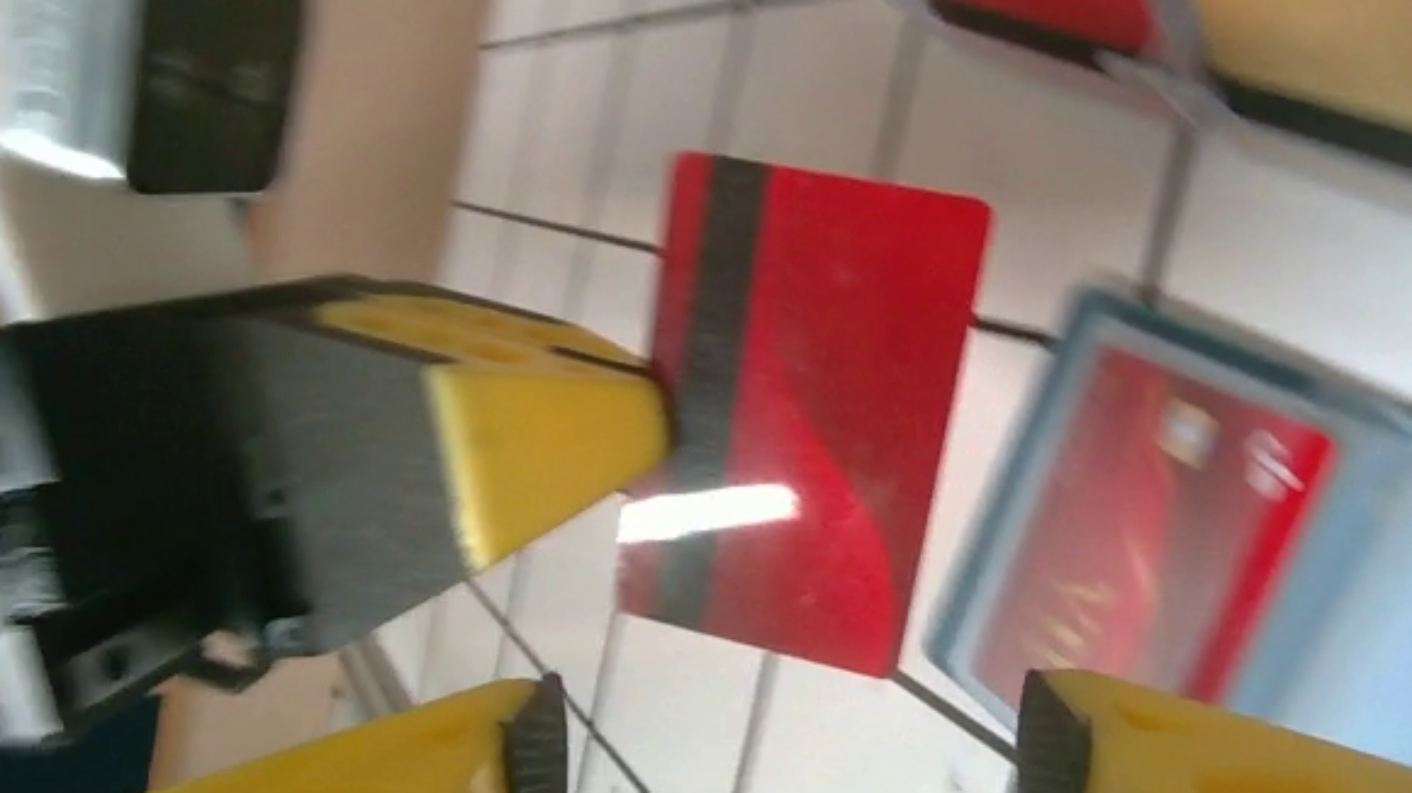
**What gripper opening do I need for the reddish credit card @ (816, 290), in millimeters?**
47

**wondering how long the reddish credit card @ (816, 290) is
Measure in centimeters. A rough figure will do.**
8

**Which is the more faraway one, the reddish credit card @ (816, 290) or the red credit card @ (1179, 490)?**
red credit card

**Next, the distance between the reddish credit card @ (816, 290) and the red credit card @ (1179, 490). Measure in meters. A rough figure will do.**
0.09

